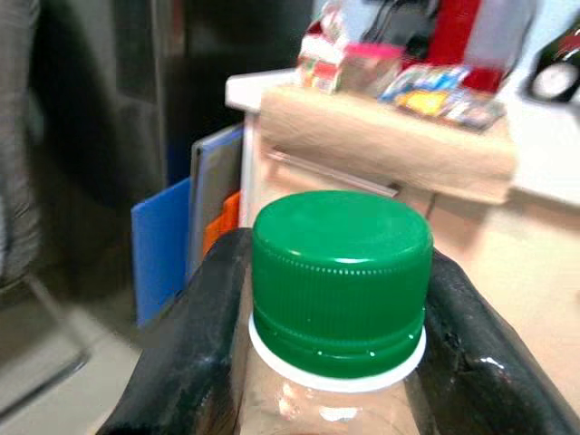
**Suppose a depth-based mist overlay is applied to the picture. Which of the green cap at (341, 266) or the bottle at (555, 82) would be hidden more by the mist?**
the bottle

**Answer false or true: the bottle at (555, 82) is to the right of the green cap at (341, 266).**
true

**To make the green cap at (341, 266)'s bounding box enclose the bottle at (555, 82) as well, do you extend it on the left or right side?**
right

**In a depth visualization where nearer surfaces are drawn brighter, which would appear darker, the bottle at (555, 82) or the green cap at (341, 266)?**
the bottle

